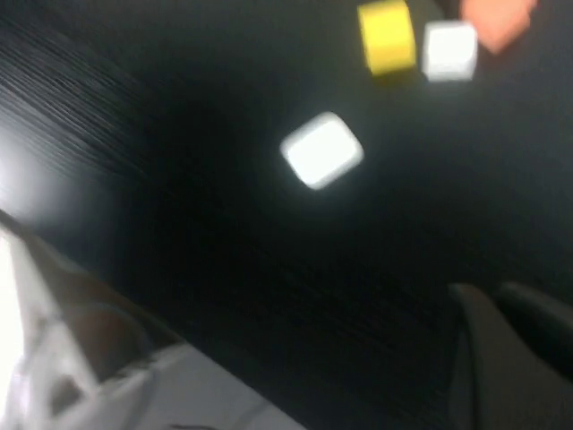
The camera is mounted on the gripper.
(1) Let me know the depth of the spot at pixel x=392, y=108. Report lengths in mm. Roughly is fine. Leave out the unit.
Solution: 422
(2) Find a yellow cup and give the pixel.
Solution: Not in this picture
(3) How far does the yellow cube located at x=386, y=37 lie from the point of view of this shot? Report lengths in mm. Roughly is fine. Leave out the unit.
Solution: 404
(4) Looking at this photo, what's the depth of the spot at pixel x=556, y=275? Report lengths in mm. Roughly is fine. Leave out the unit.
Solution: 375
